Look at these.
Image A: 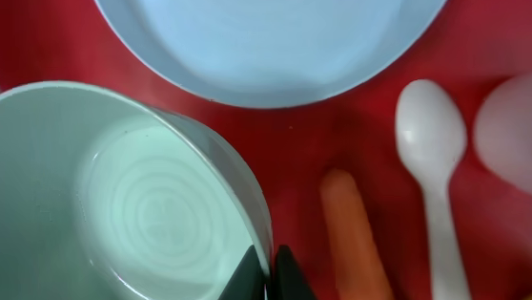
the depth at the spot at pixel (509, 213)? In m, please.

0.162

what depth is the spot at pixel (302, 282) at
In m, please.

0.069

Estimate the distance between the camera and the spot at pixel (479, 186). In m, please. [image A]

0.162

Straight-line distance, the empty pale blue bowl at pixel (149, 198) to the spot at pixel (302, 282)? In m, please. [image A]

0.075

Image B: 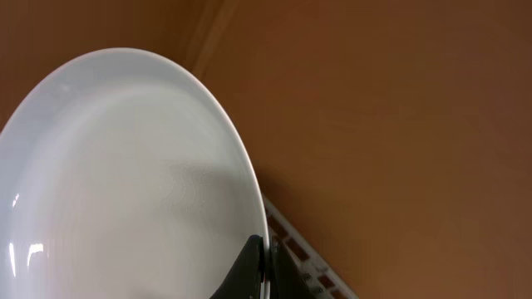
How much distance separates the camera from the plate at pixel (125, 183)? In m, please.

0.131

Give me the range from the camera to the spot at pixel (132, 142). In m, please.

0.127

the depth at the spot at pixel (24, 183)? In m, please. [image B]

0.138

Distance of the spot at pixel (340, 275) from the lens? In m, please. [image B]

0.456

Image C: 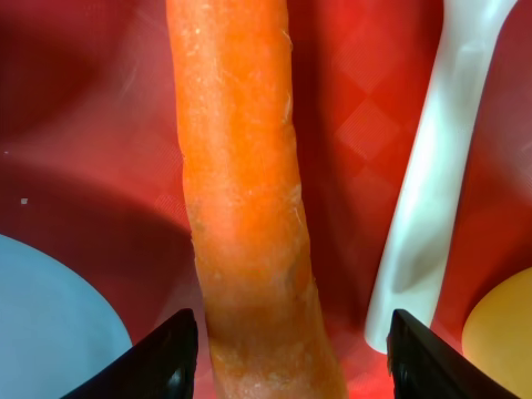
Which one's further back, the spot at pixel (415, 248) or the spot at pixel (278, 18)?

spot at pixel (415, 248)

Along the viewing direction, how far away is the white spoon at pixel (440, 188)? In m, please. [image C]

0.086

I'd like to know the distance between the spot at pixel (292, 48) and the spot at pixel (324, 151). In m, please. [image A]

0.057

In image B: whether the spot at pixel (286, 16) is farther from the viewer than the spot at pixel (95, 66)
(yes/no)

Yes

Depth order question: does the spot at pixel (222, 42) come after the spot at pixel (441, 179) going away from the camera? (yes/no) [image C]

No

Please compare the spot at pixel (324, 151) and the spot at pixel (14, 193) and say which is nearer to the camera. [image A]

spot at pixel (14, 193)

